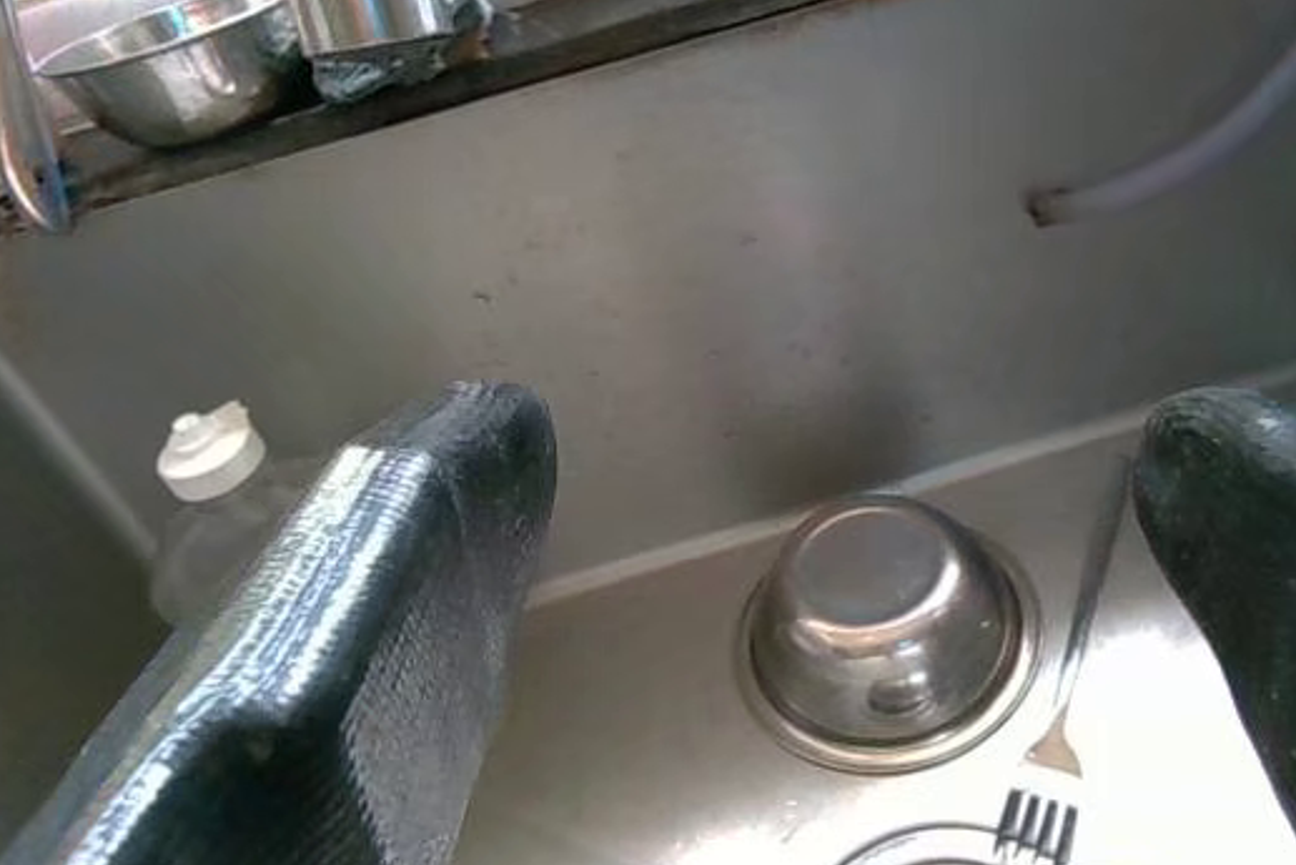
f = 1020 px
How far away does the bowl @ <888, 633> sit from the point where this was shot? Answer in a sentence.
From the viewpoint of this photo, the bowl @ <888, 633> is 0.361 metres away.

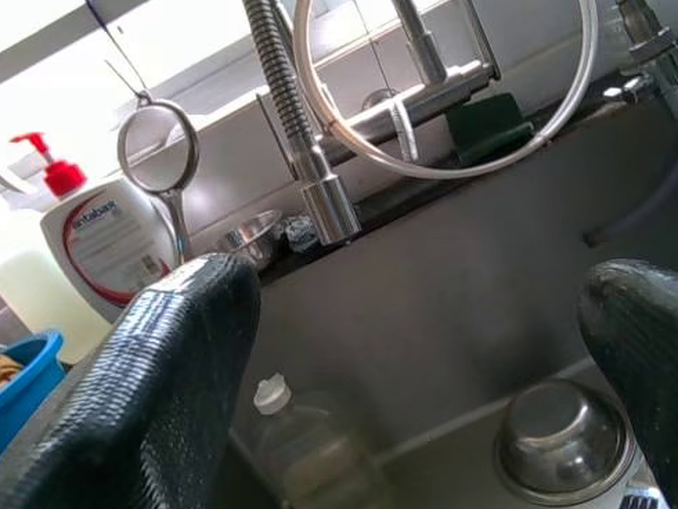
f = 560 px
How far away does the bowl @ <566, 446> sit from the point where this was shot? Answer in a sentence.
From the viewpoint of this photo, the bowl @ <566, 446> is 0.443 metres away.

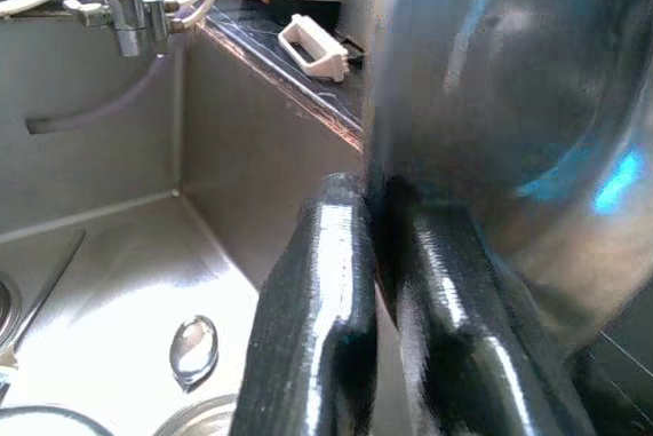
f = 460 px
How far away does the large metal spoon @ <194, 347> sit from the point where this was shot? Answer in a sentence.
From the viewpoint of this photo, the large metal spoon @ <194, 347> is 0.403 metres away.

